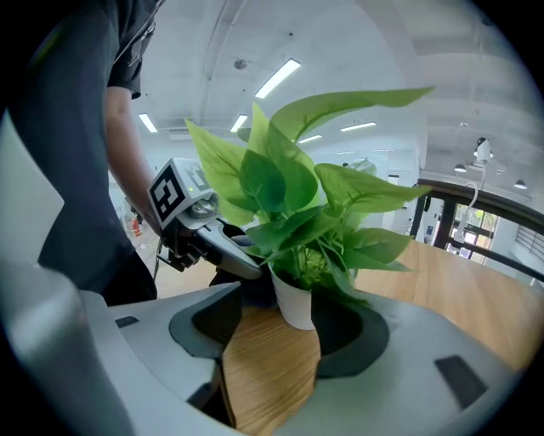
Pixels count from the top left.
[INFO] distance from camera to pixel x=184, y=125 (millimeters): 3087
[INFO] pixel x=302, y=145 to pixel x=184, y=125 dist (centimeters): 475.1
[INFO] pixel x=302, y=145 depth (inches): 207.4
